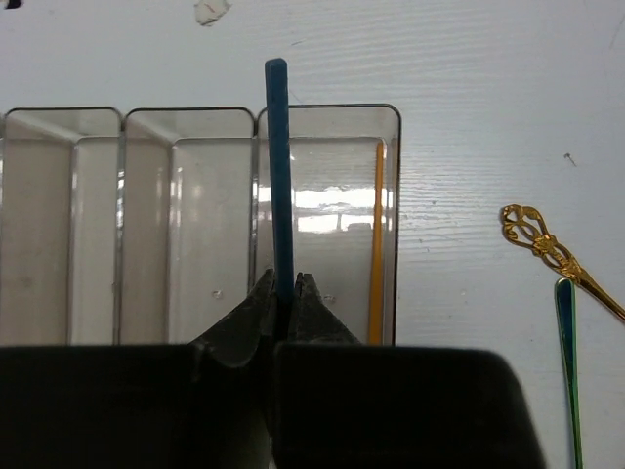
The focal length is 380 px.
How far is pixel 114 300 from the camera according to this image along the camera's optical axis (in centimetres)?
28.3

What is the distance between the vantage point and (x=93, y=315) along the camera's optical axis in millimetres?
285

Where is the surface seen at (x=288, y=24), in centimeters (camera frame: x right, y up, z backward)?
(-1.2, 15.0, -26.8)

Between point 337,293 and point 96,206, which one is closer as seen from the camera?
point 337,293

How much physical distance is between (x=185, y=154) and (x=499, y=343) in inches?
9.90

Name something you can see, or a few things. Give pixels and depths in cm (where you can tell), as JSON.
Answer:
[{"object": "green handle", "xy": [568, 371], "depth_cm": 24.2}, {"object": "gold utensil", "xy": [541, 240], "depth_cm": 24.4}, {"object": "dark blue-grey chopstick", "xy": [280, 176]}, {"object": "orange chopstick", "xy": [376, 244], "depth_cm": 25.7}]

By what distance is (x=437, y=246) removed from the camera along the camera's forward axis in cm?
25.4

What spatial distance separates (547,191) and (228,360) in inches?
9.90

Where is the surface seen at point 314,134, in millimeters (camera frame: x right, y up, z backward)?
(7, 70, -257)

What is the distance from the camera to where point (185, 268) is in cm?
27.6

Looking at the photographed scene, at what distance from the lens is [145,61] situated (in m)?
0.28

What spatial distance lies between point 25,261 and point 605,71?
42.7 cm

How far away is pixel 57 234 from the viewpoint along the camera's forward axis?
286 millimetres

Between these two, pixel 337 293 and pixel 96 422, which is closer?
pixel 96 422

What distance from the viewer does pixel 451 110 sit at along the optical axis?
0.25 m

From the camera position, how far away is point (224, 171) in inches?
10.75

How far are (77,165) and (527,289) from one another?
33.1 cm

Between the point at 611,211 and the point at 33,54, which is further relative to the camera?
the point at 33,54
